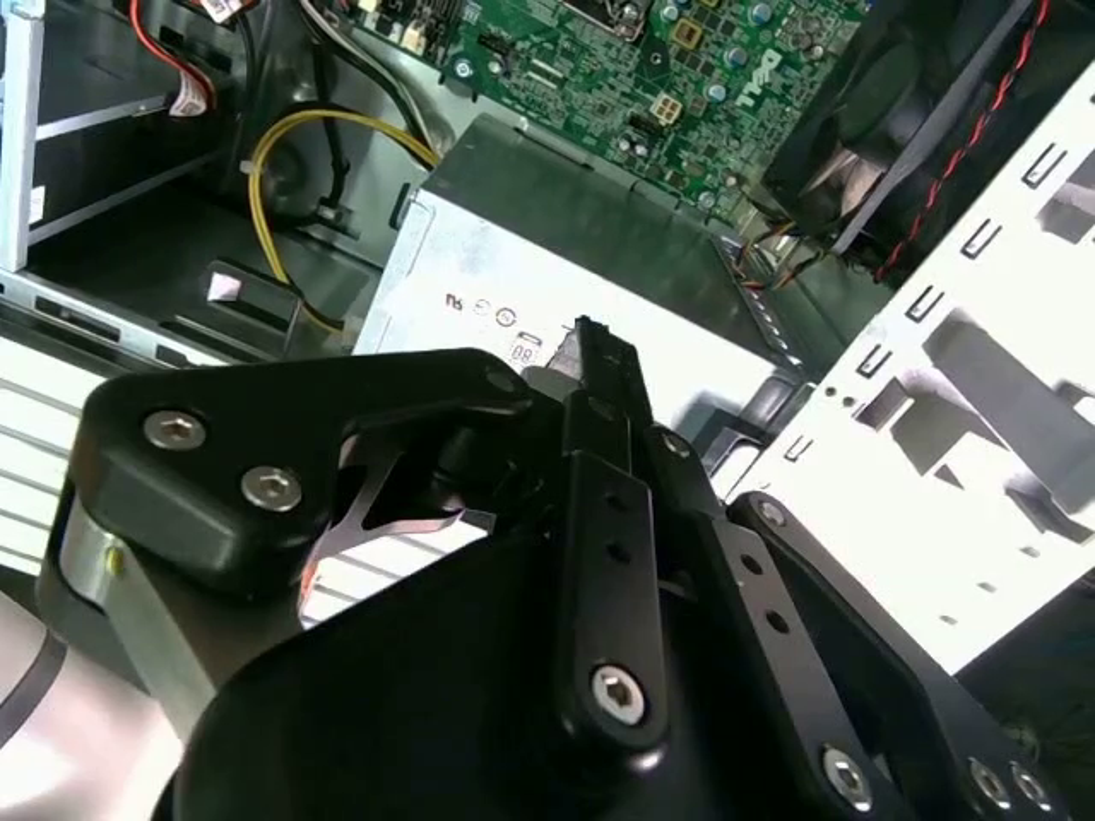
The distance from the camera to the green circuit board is 30.9 cm.
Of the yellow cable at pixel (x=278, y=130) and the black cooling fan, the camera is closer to the black cooling fan.
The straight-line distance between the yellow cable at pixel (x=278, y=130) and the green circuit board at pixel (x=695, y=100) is 18.4 cm.
